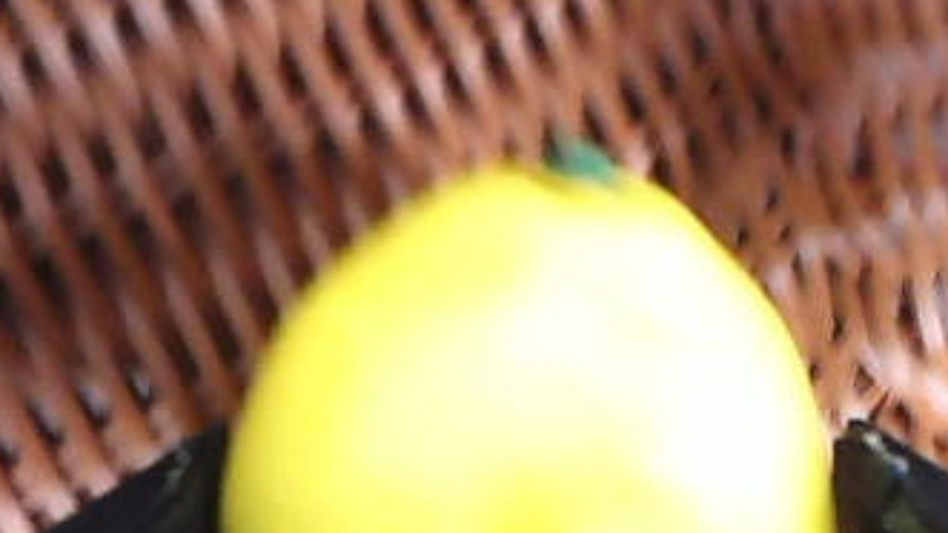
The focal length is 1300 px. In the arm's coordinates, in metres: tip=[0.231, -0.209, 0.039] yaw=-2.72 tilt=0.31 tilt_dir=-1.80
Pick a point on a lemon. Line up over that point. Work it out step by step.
Lemon: at (531, 531)
Spot straight below the gripper: (536, 468)
Gap right in the image ~ -0.005 m
Gap up in the image ~ 0.003 m
Image right, in the arm's axes = (cos(yaw), sin(yaw)) = (cos(-2.72), sin(-2.72)) = (-0.912, -0.409)
Image up, in the arm's axes = (-sin(yaw), cos(yaw)) = (0.409, -0.912)
Move = gap right * image right + gap up * image up = -0.005 * (-0.912, -0.409) + 0.003 * (0.409, -0.912) = (0.006, -0.001) m
Target = tip + move = (0.231, -0.209) + (0.006, -0.001) = (0.237, -0.210) m
Length of the move = sqrt(0.006**2 + (-0.001)**2) = 0.006 m
Lined up before the move (within 0.02 m)? 0.006 < 0.02, so yes
